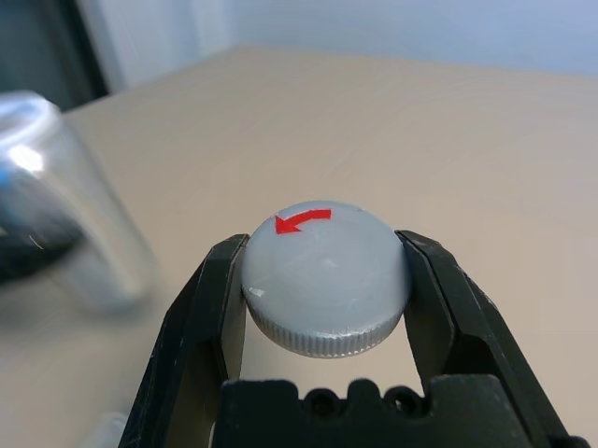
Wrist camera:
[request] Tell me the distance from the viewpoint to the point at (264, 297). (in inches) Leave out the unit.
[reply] 4.0
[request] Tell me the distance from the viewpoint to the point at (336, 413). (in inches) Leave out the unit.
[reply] 2.4
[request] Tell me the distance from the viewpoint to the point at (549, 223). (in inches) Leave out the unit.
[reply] 16.4
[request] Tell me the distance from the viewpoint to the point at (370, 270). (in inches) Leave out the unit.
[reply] 4.2
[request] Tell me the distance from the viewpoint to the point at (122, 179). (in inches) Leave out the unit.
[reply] 21.7
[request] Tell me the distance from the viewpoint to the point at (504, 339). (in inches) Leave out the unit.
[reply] 3.0
